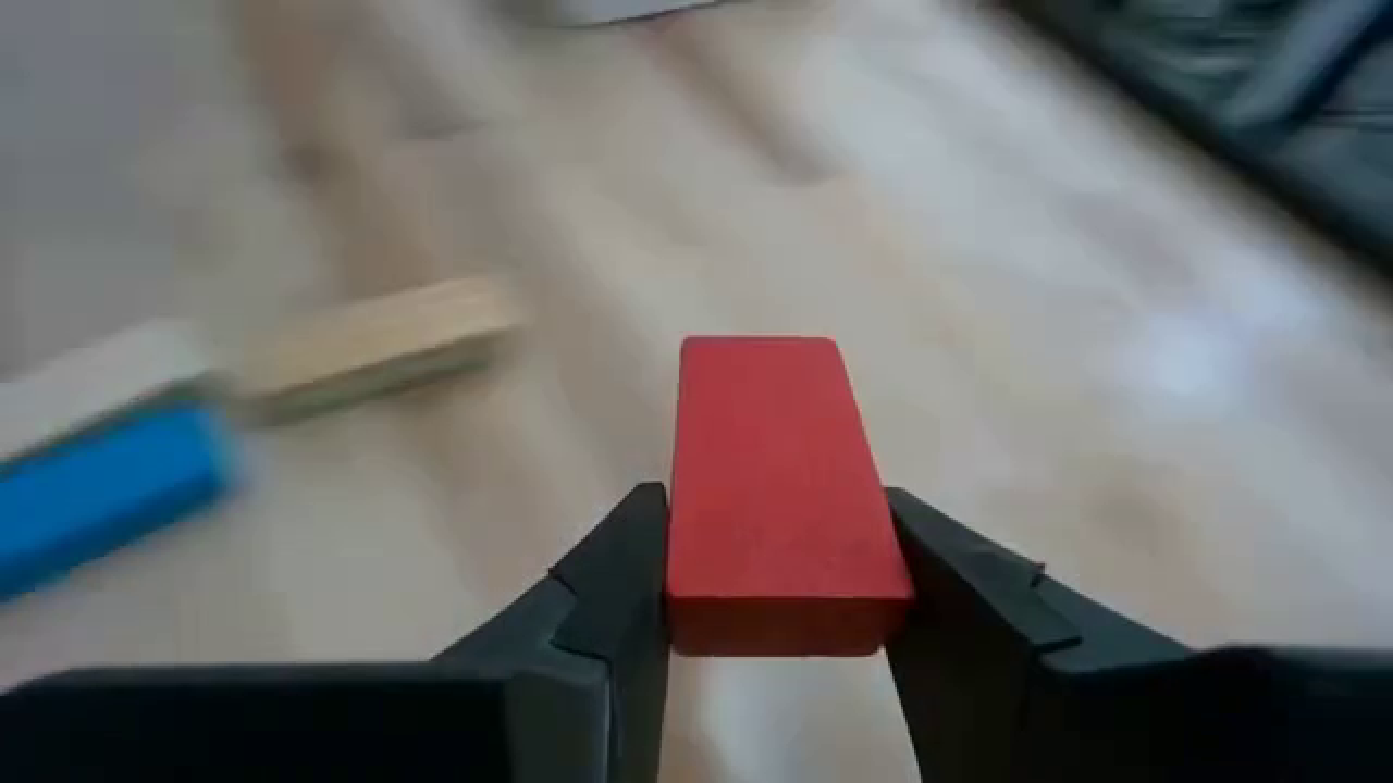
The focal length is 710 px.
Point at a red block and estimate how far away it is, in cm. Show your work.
Location: (778, 483)
Endpoints: (669, 495), (886, 495)
Size in the image = 886 - 669 = 217 px
Real size ~ 3.0 cm
Distance from the camera = focal length * real size / size in the image = 710 * 3.0 / 217 = 9.8 cm
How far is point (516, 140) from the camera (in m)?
0.291
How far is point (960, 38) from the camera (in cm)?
39.4
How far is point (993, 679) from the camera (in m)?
0.064
